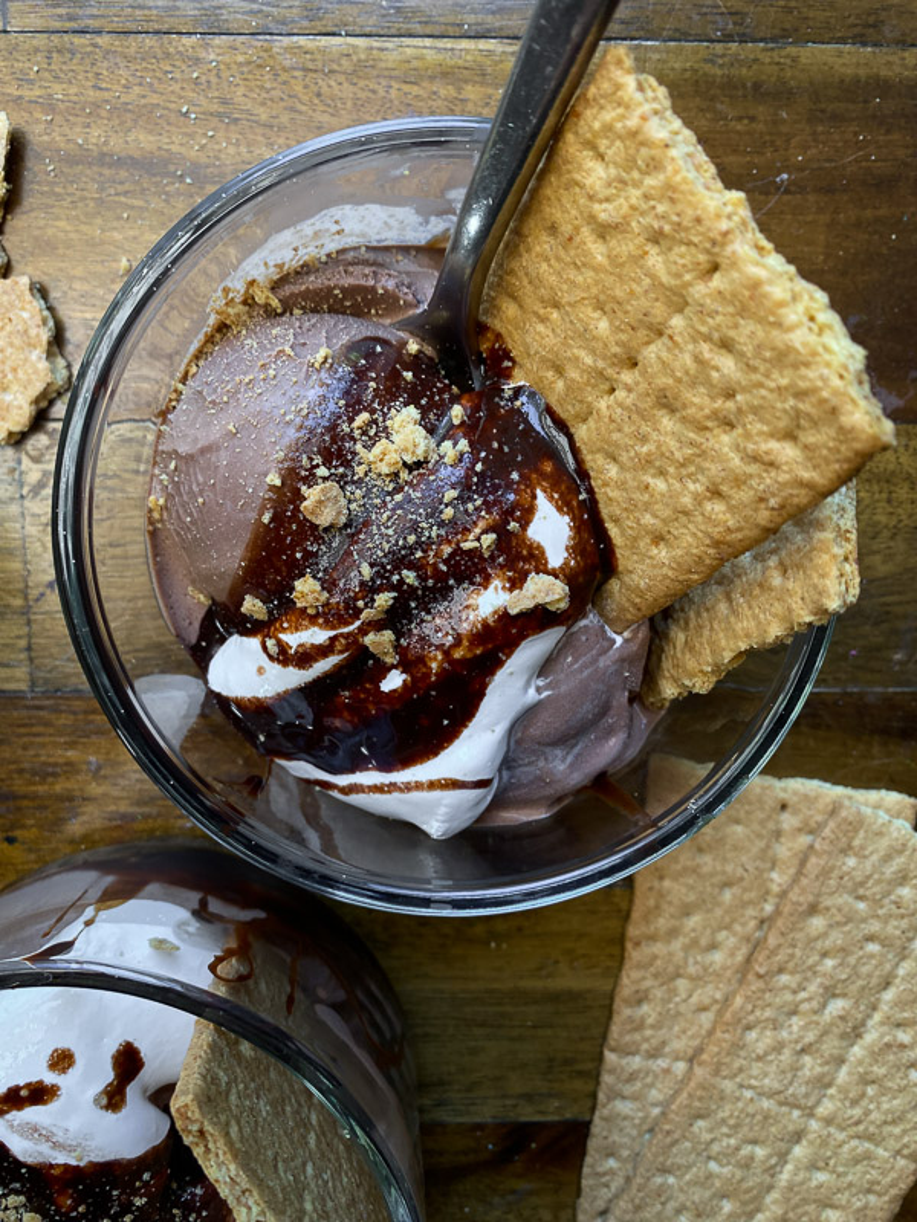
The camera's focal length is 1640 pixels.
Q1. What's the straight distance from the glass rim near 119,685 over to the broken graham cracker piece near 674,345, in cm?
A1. 9

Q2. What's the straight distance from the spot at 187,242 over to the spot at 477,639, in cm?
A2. 7

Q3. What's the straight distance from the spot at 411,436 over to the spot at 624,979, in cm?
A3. 10

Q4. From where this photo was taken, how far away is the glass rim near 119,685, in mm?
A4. 236

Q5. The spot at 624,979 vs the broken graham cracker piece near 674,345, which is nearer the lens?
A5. broken graham cracker piece near 674,345

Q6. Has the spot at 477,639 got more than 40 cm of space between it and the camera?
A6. no

